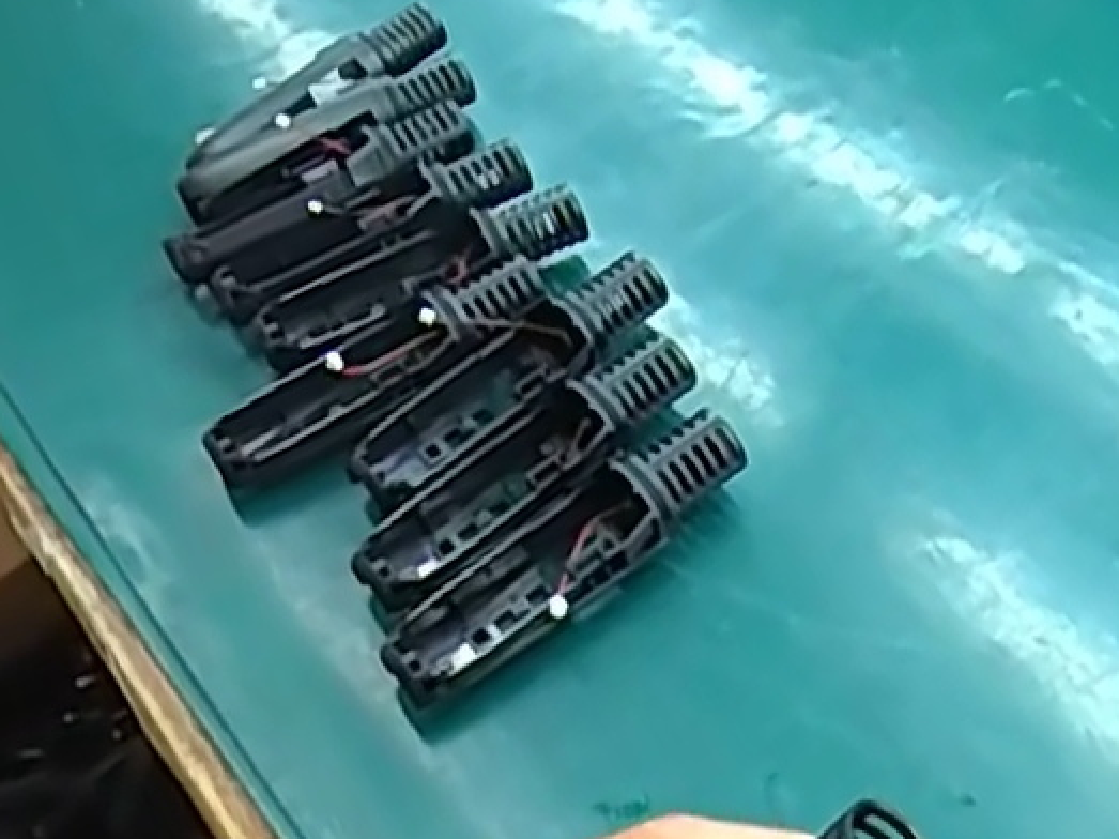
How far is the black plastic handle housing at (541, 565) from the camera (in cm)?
41.9
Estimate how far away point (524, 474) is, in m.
0.428
